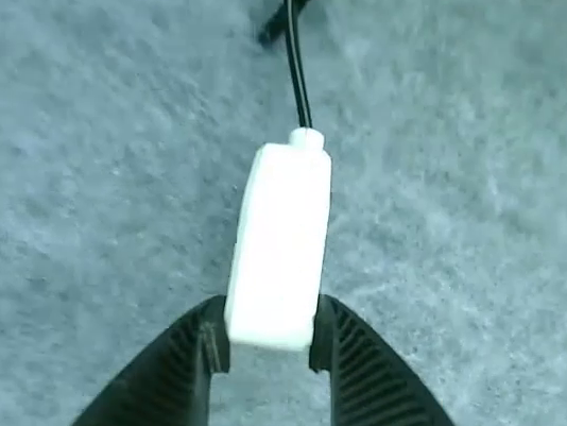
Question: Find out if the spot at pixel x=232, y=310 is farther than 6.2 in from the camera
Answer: Nope

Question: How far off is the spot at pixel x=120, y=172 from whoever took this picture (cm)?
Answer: ~14.7 cm

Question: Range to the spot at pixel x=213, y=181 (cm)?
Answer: ~14.8 cm

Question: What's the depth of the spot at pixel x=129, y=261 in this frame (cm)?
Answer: ~15.3 cm

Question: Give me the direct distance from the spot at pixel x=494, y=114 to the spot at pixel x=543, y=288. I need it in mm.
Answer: ~61 mm

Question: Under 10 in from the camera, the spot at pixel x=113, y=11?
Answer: Yep

